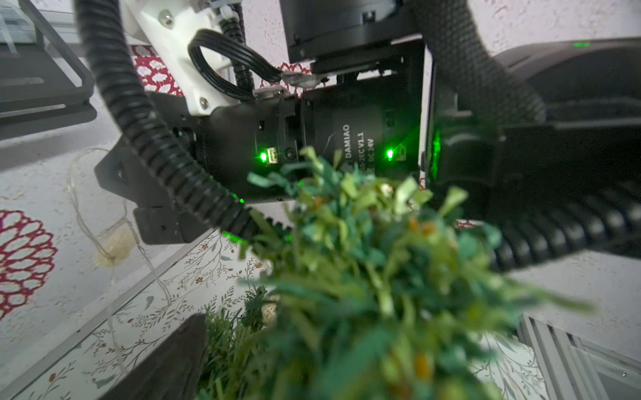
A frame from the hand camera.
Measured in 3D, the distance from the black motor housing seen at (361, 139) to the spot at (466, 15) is 0.04 metres.
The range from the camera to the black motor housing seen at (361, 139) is 0.09 metres.
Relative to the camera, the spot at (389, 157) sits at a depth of 0.09 metres.
